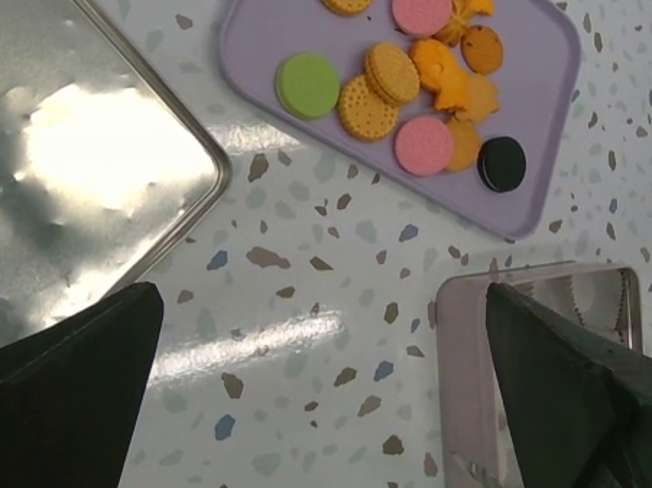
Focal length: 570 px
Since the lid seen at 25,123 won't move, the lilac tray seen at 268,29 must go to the left in the image to meet it.
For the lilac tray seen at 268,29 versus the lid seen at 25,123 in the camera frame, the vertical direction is up.
